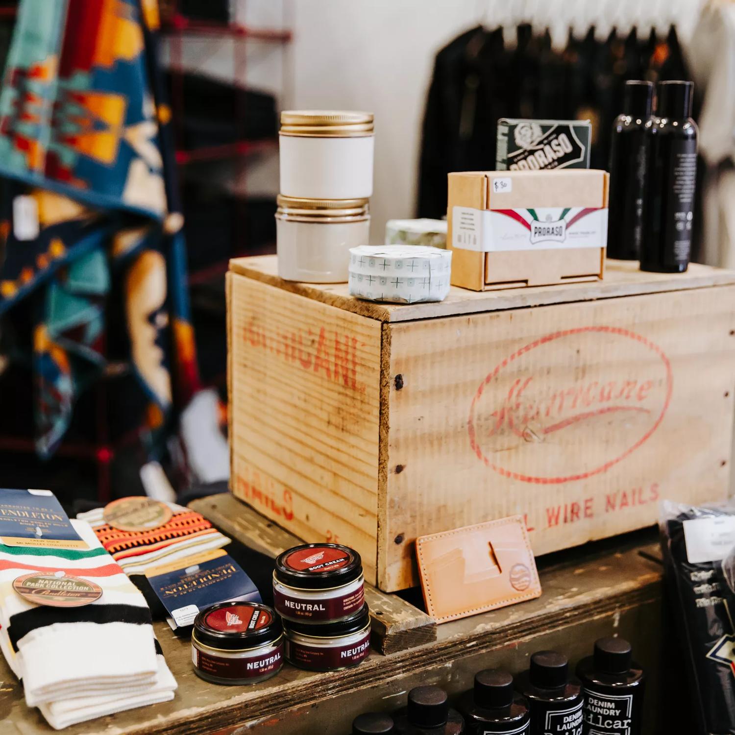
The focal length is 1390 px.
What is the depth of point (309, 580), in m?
1.028
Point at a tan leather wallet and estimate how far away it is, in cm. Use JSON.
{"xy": [476, 568], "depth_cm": 113.6}
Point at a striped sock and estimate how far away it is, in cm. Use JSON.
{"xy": [157, 539], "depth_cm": 117.2}
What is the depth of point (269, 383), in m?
1.224
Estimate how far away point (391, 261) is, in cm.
107.1
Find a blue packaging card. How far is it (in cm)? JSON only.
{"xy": [200, 584], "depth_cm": 110.6}
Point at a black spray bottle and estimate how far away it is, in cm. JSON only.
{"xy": [670, 182], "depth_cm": 121.7}
